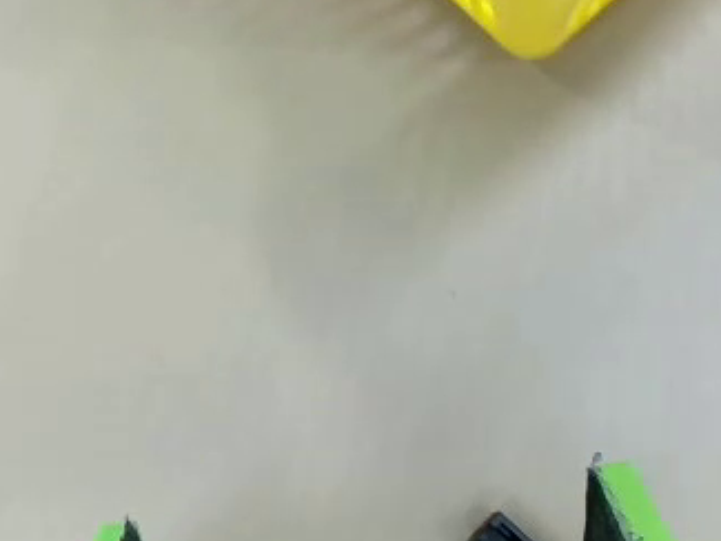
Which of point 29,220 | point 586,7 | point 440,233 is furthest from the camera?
point 29,220

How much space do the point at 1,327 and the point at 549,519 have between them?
8.05 inches

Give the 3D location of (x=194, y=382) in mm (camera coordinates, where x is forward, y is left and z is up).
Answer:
(265, 56, -38)

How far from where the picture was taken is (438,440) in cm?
25.2

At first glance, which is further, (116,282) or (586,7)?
(116,282)

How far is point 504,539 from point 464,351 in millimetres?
61

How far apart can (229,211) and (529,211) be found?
3.92 inches

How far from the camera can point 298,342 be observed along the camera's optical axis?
10.28 inches

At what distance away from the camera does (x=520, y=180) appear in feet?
0.841

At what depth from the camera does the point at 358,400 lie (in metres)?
0.256

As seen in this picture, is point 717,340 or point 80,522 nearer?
point 717,340

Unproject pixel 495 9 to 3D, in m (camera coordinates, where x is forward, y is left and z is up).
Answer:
(0.207, -0.037, 0.070)

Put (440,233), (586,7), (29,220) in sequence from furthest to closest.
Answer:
(29,220) > (440,233) > (586,7)

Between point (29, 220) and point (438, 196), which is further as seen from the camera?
point (29, 220)

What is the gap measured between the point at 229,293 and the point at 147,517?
8.3cm

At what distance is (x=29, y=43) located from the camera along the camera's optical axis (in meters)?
0.289

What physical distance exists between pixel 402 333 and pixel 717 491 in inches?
4.57

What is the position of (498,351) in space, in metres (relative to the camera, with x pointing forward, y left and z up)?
(0.252, -0.044, -0.026)

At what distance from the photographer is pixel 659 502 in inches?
9.43

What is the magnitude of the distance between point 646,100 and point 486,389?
109 millimetres

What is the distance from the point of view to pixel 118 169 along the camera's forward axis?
277 millimetres

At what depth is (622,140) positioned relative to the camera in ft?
0.830

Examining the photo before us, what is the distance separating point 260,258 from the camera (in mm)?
266
